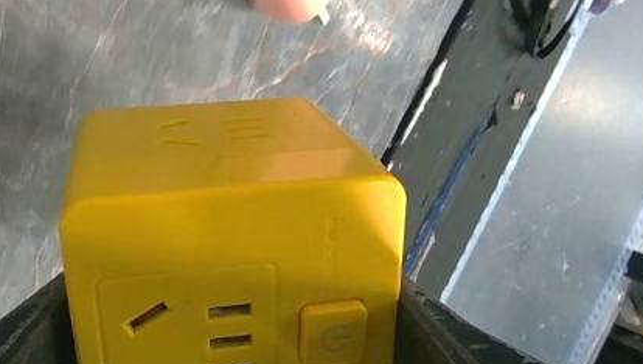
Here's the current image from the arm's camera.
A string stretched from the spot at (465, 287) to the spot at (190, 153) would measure 34.0 centimetres.
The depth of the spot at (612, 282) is 72.4 centimetres.
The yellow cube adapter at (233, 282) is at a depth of 11.1 centimetres.
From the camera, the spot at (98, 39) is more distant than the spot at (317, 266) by 6.9 centimetres.
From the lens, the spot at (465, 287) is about 43.4 centimetres away.
